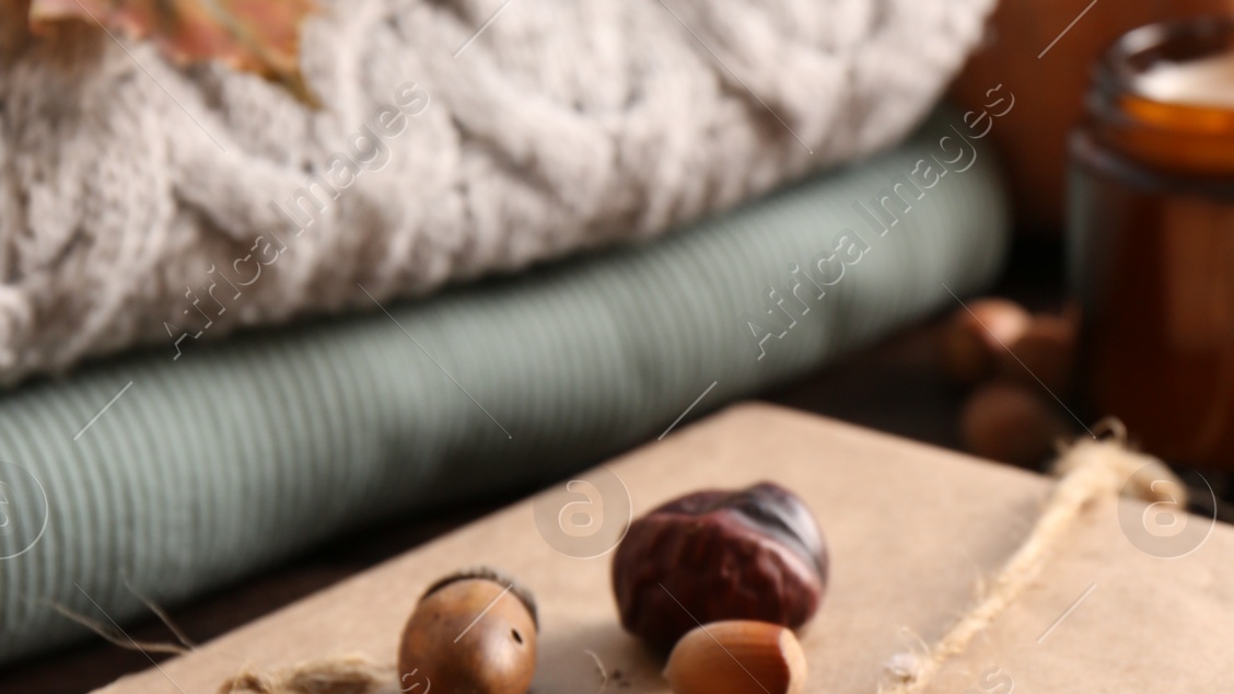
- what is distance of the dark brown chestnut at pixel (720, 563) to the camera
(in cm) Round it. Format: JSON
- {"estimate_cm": 54}
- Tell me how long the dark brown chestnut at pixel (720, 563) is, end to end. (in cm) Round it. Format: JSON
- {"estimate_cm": 3}
